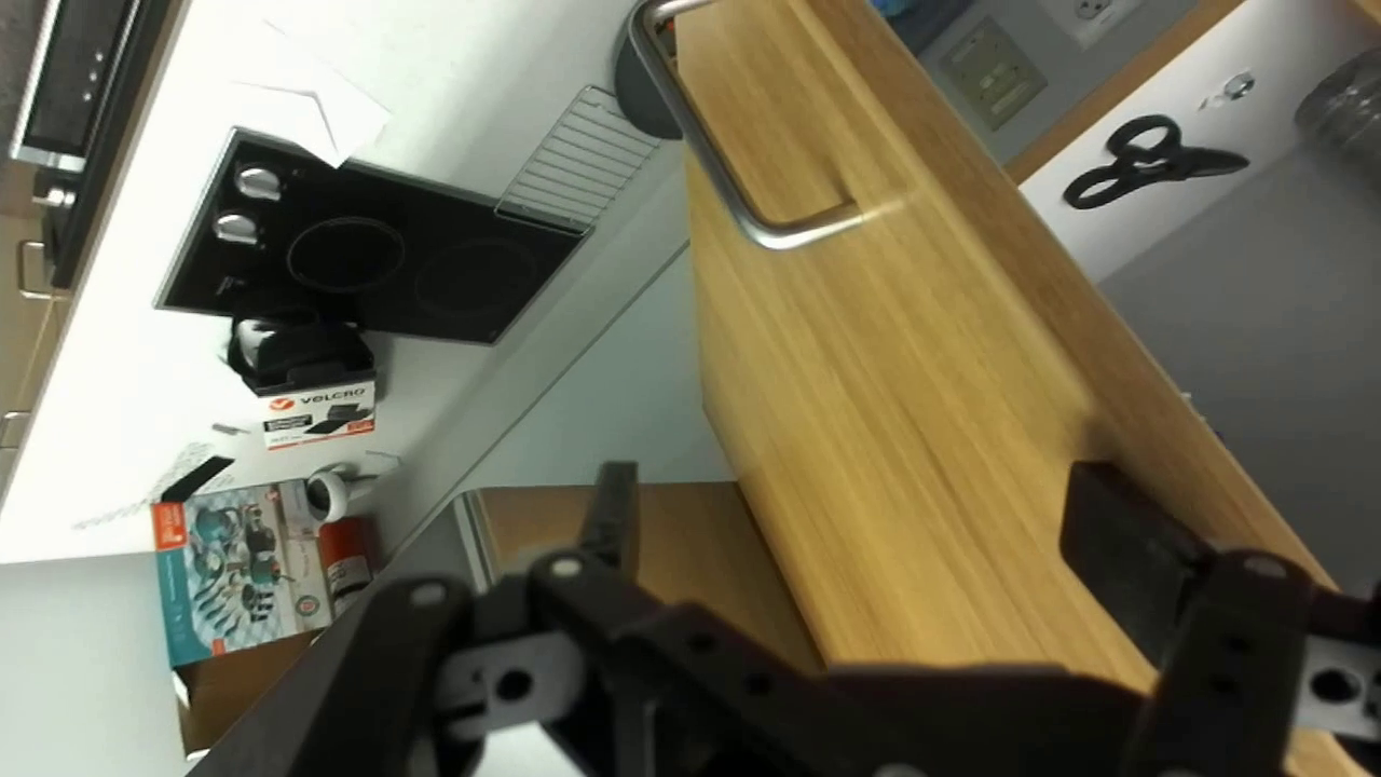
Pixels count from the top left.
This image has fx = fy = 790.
Which of the black cooktop near x=385, y=249 and the handle near x=26, y=244 is the camera farther from?

The handle.

What is the longest dimension of the black cooktop near x=385, y=249? In centimeters, please.

About 47.1 cm.

Between the handle near x=26, y=244 and the black cooktop near x=385, y=249, what's the distance? In centimeters, please.

About 67.1 cm.

